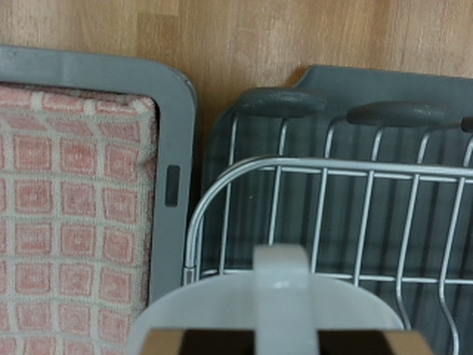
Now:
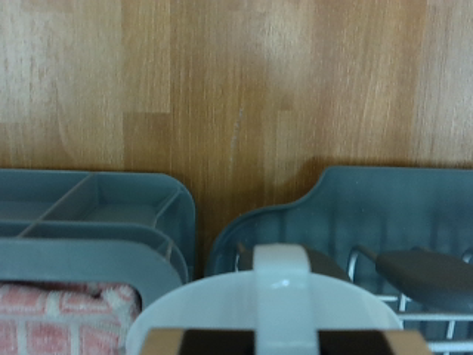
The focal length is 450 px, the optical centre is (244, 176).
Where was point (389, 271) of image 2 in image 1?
[358, 113]
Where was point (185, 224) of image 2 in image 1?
hidden
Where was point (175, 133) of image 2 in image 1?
[181, 35]
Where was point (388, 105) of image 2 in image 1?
[365, 20]
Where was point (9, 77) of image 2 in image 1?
out of view
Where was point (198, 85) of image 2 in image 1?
out of view
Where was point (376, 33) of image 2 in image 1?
out of view
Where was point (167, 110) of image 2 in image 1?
[176, 13]
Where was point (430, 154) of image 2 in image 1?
[401, 66]
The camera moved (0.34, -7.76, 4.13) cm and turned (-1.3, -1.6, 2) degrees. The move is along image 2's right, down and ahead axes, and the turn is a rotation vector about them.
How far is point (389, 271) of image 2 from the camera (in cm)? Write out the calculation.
Match in image 1: (358, 113)
Lens distortion: small
With the camera's turn undone = (358, 113) rotated by (1.3, 1.6, -2) degrees = (369, 98)
Disparity in y = 98 - 271 = -173 px
Pixels from centre = 98 - 176 = -78 px
Depth = (focal length × move down - pixels from centre × move ahead) / disparity = (450 × (-7.76) - (-78) × 4.13) / (-173) = (-3492 - (-322.14)) / (-173) = -3169.86 / (-173) = 18.3 cm
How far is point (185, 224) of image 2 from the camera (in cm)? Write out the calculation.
Match in image 1: hidden, so can't triangulate
Depth ≈ 26.9 cm
